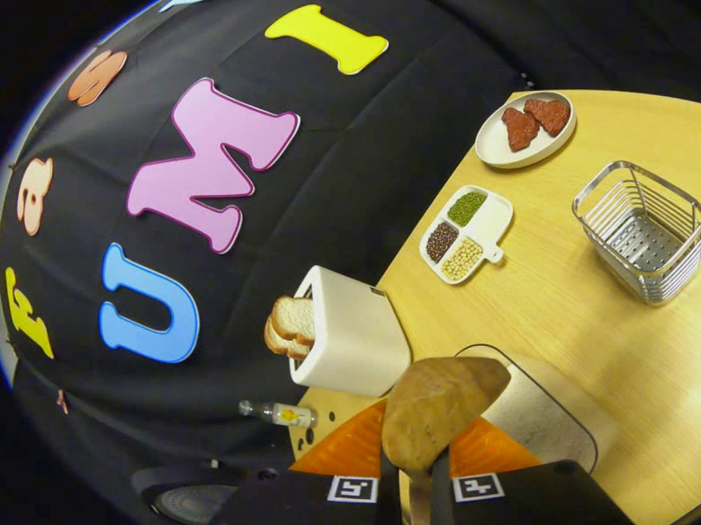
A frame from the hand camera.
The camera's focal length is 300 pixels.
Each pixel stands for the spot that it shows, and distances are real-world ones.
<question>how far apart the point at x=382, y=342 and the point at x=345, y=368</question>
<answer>0.069 m</answer>
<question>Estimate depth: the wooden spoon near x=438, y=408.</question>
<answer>0.093 m</answer>
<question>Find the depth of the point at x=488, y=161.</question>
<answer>0.436 m</answer>
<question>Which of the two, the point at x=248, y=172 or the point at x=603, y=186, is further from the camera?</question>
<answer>the point at x=248, y=172</answer>
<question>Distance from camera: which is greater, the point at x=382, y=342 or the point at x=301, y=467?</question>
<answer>the point at x=382, y=342</answer>
